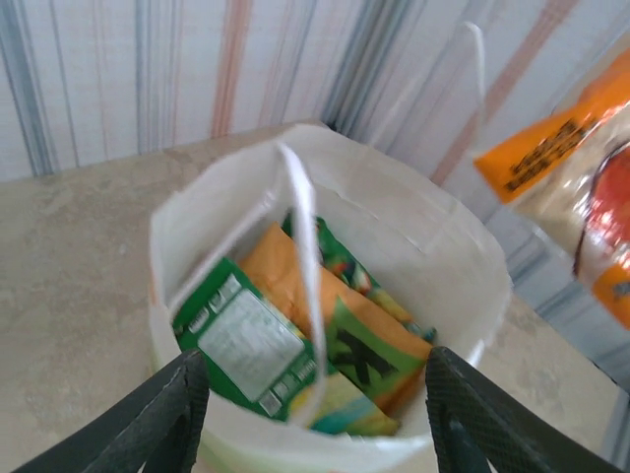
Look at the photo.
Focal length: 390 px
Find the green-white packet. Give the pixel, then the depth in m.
(241, 340), 0.27 m
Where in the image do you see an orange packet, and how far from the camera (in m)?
(281, 276), 0.29 m
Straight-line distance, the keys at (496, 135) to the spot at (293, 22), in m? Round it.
I can't spot any keys.
